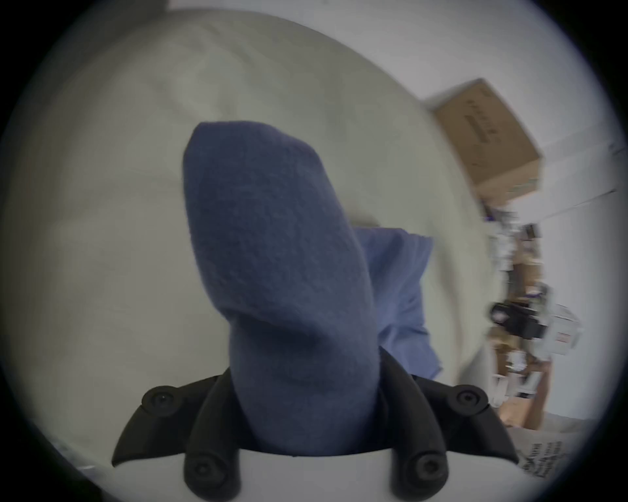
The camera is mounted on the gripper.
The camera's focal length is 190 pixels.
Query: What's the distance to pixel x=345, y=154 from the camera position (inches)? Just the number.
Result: 8.4
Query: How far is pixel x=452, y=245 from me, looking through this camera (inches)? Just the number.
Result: 12.9
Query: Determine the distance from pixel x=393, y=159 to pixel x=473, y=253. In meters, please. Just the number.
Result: 0.406
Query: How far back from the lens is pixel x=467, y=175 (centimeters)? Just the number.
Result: 72.5
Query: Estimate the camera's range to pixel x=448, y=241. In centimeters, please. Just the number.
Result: 32.0
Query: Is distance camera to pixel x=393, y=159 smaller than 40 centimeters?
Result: Yes
